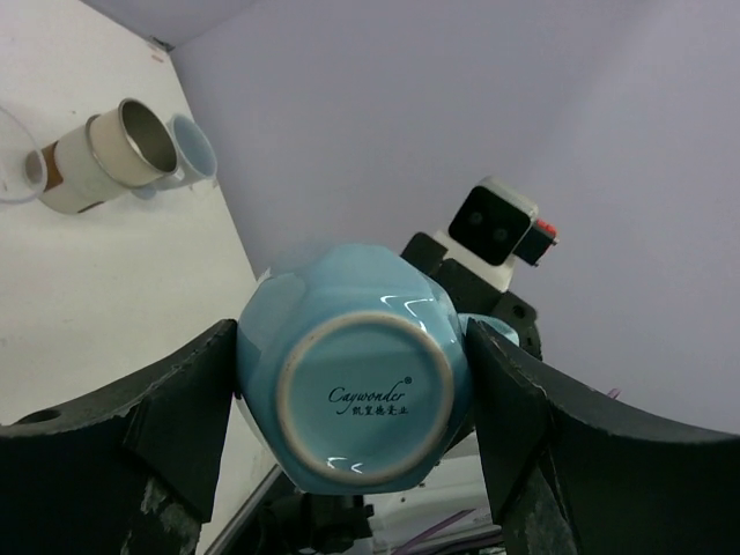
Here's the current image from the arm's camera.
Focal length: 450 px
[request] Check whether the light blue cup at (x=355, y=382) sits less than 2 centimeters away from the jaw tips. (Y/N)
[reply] N.
